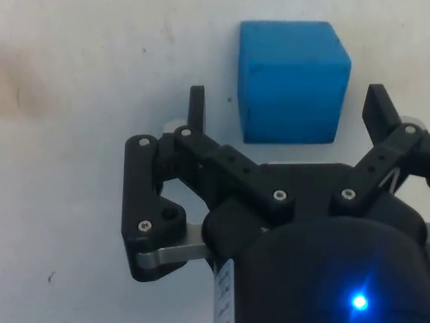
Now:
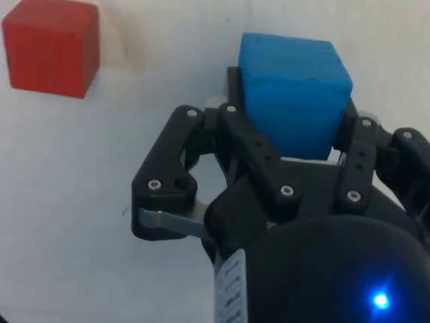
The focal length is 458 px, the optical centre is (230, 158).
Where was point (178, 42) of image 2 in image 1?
[84, 81]
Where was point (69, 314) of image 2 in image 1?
out of view
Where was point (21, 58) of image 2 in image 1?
out of view
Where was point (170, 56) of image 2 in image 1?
[76, 97]
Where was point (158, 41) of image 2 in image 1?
[57, 81]
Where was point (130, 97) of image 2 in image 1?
[33, 149]
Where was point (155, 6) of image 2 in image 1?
[45, 38]
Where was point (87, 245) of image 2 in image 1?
[14, 314]
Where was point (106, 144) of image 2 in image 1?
[15, 204]
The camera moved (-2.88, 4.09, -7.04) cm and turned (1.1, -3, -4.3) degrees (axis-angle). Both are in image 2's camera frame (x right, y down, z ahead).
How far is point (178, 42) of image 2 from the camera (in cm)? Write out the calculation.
Same point in image 1: (84, 81)
Lens distortion: small
With the camera's turn undone = (84, 81) rotated by (-1.1, 3, 4.3) degrees = (116, 81)
Parallax in x = 116 - 178 = -62 px
Pixels from centre = 116 - 230 = -114 px
Depth = (focal length * move right - pixels from centre * move ahead) / parallax = (458 * (-2.88) - (-114) * (-7.04)) / (-62) = (-1319.04 - 802.56) / (-62) = -2121.6 / (-62) = 34.2 cm
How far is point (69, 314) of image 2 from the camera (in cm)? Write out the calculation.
Same point in image 1: out of view, so can't triangulate
Estimated depth: about 57.3 cm
